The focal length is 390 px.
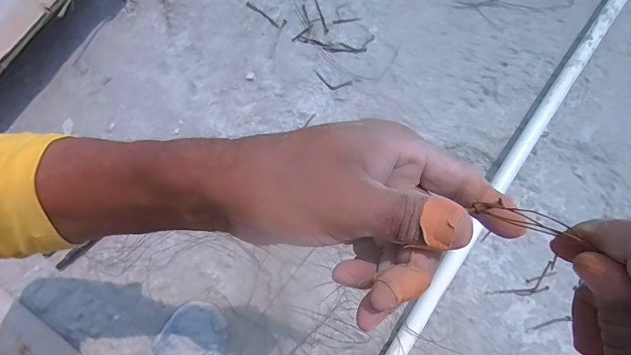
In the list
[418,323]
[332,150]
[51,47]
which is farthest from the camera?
[51,47]

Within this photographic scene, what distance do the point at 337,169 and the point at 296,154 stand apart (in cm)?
2.0

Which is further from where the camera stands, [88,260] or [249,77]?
[249,77]

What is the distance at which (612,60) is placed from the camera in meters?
0.68

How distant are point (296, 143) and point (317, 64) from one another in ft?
1.73

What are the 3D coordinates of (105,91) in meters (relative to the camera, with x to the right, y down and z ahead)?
(-0.345, -0.141, 0.647)

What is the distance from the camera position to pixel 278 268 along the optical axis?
23.67 inches

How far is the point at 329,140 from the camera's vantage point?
0.18 metres

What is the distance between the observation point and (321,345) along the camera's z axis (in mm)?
574

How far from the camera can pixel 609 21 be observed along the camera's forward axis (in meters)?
0.65

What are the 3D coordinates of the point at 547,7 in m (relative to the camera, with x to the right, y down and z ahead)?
(0.414, -0.303, 0.700)

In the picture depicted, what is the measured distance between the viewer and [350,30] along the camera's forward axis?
2.262 feet

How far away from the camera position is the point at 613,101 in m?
0.67

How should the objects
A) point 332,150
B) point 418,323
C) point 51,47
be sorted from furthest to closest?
point 51,47 → point 418,323 → point 332,150

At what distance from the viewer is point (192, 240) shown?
0.60 meters

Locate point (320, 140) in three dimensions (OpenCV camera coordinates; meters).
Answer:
(0.002, -0.017, 0.181)

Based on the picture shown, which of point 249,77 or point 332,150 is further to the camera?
point 249,77

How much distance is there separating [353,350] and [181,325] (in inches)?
9.86

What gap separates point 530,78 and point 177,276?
26.25 inches

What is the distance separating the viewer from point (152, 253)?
1.954 feet

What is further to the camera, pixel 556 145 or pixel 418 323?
pixel 556 145

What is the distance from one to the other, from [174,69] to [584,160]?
70.7 cm

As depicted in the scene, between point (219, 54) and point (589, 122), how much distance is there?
0.64m
